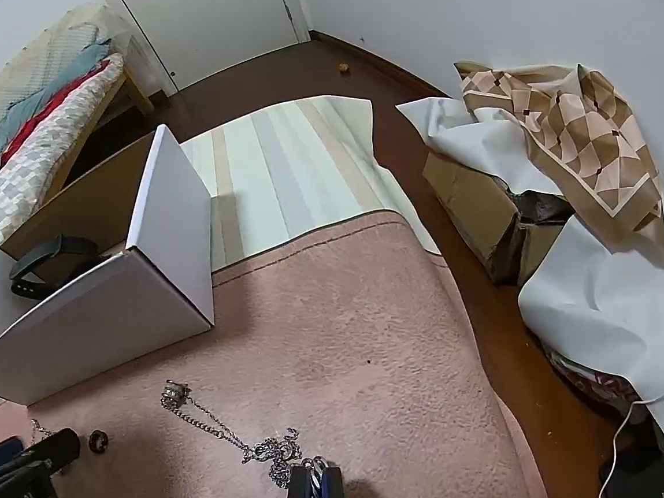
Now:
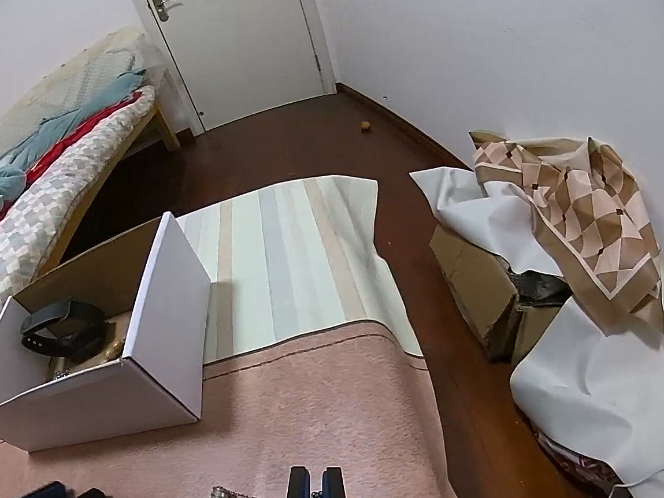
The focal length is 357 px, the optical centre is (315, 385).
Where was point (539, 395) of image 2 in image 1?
[549, 313]
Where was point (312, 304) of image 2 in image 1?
[324, 201]
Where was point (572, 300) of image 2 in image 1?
[574, 218]
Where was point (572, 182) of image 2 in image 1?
[565, 106]
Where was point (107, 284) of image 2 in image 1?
[99, 214]
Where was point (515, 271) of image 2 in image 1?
[514, 192]
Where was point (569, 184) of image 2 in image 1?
[562, 107]
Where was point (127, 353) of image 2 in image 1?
[131, 245]
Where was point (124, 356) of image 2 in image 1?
[128, 248]
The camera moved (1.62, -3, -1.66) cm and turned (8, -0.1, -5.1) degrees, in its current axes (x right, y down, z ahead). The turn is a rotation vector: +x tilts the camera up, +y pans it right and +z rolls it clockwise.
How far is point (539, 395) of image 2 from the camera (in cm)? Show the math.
In image 1: (549, 313)
Lens distortion: too large to triangulate
Depth by eye ≈ 48.9 cm
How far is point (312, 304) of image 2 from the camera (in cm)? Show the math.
In image 1: (324, 201)
Lens distortion: too large to triangulate
Depth by eye ≈ 22.9 cm
